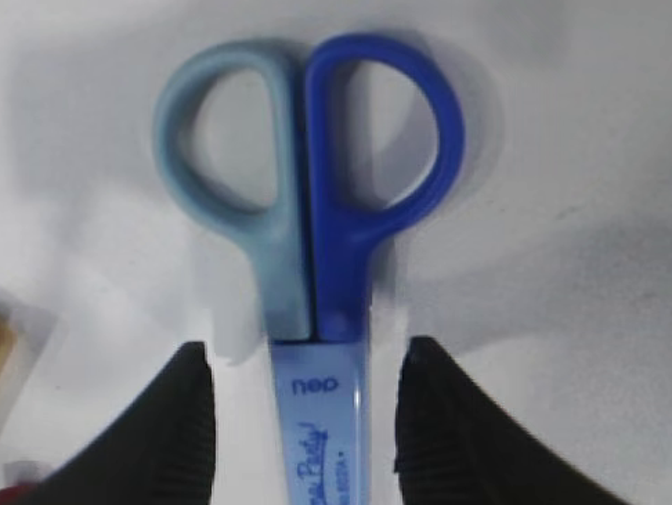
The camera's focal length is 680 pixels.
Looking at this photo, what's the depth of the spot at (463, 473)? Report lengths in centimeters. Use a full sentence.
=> From the viewpoint of this photo, the spot at (463, 473) is 8.2cm away.
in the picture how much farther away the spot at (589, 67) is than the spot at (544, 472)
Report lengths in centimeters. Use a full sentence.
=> Depth-wise, the spot at (589, 67) exceeds the spot at (544, 472) by 3.2cm.
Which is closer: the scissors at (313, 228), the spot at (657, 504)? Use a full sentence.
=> Between the scissors at (313, 228) and the spot at (657, 504), the one more in the foreground is the scissors at (313, 228).
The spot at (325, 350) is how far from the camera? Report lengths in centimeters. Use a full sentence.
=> The camera is separated from the spot at (325, 350) by 12.5cm.
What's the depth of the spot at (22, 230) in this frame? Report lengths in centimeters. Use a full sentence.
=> Measured from the camera, the spot at (22, 230) is 12.7cm away.
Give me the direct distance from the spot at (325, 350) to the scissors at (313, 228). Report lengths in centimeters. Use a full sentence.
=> The 3D distance between the spot at (325, 350) and the scissors at (313, 228) comes to 2.4cm.
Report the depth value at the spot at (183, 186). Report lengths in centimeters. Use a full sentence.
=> The camera is separated from the spot at (183, 186) by 11.9cm.
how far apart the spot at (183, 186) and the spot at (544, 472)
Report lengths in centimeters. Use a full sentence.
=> The spot at (183, 186) and the spot at (544, 472) are 7.4cm apart.
